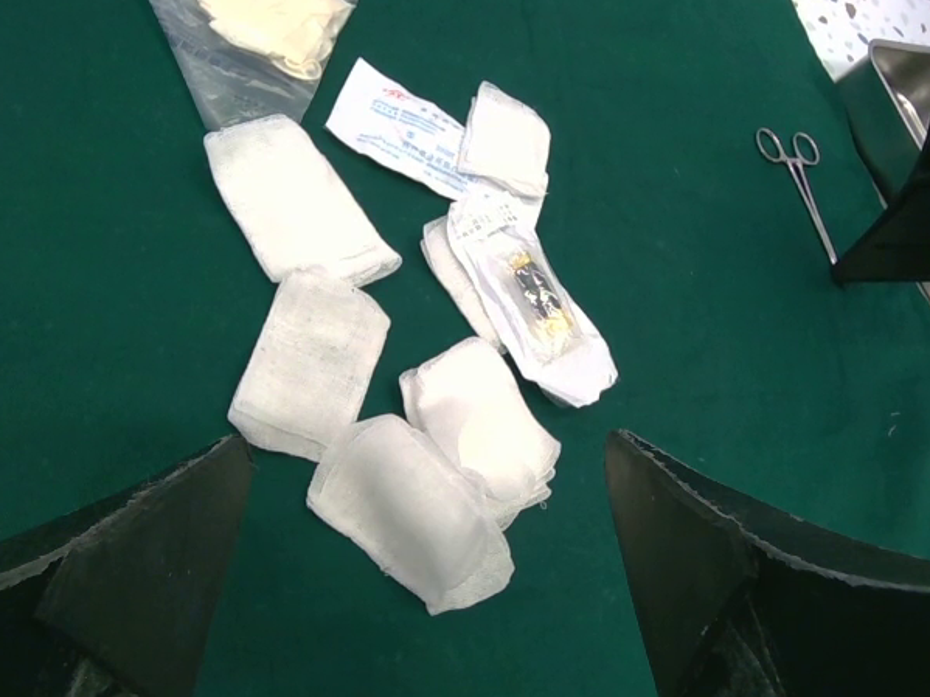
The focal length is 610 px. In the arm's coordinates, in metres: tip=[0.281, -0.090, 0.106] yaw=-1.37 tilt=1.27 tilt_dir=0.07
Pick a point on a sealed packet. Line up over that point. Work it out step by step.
Sealed packet: at (536, 300)
Where the gripper would land: (341, 496)
Offset right in the image ≈ 0.087 m
Offset up in the image ≈ 0.098 m
Image right, in the arm's axes = (cos(yaw), sin(yaw)) = (cos(-1.37), sin(-1.37)) = (0.199, -0.980)
Image up, in the arm's axes = (-sin(yaw), cos(yaw)) = (0.980, 0.199)
Move = offset right × image right + offset up × image up = 0.087 × (0.199, -0.980) + 0.098 × (0.980, 0.199) = (0.113, -0.066) m
New position = tip + move = (0.281, -0.090) + (0.113, -0.066) = (0.394, -0.156) m
Length of the move = √(0.113² + (-0.066)²) = 0.131 m
Already lined up (within 0.02 m)? 0.131 ≥ 0.02, so no
